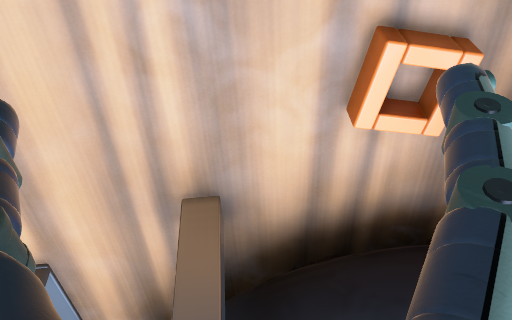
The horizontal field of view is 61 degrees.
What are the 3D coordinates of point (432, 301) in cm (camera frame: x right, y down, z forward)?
(2.0, 1.6, 4.9)

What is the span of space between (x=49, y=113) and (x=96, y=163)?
0.048 meters

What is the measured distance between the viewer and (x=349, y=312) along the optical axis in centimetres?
29.2

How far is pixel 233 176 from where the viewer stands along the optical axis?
0.322 m

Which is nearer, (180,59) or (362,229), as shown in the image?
(180,59)

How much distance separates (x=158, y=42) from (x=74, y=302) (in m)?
0.289

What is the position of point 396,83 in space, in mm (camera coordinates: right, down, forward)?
(91, -49, 278)

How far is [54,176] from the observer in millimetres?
310

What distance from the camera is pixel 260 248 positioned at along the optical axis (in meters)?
0.381

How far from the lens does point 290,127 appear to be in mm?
296

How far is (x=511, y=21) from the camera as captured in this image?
0.839 feet

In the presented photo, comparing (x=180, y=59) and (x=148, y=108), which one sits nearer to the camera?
(x=180, y=59)

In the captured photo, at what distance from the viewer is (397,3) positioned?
0.244 metres

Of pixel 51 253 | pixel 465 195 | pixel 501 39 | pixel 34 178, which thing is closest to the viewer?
pixel 465 195

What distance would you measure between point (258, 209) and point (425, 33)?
17.7 centimetres

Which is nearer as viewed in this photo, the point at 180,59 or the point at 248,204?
the point at 180,59

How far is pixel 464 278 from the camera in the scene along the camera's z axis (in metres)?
0.050

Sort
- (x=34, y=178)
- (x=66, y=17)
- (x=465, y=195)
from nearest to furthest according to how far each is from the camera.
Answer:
1. (x=465, y=195)
2. (x=66, y=17)
3. (x=34, y=178)

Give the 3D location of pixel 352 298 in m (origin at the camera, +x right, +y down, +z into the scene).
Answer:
(0.067, 0.096, 0.300)

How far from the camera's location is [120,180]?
0.317 metres

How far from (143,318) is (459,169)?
0.435 m

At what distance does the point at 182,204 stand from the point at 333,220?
0.417 feet

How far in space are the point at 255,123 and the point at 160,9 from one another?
0.312 ft
